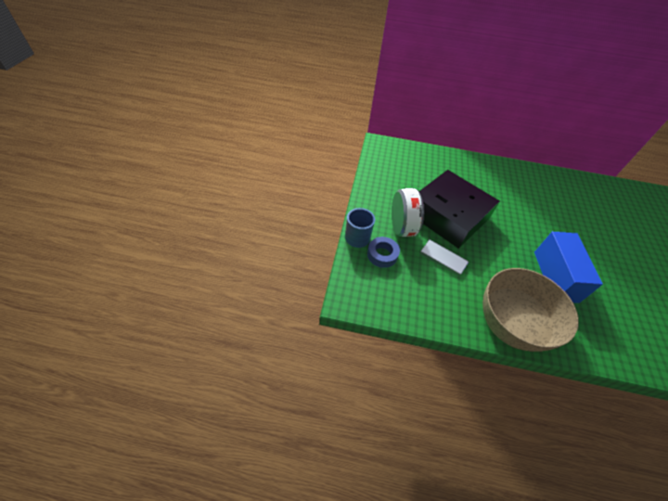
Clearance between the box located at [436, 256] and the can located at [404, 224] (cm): 2.5
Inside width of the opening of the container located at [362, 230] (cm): 4.3
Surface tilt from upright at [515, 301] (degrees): 90
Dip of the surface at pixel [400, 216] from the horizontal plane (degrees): 89
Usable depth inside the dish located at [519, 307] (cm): 4.2
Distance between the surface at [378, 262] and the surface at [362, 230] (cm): 6.0
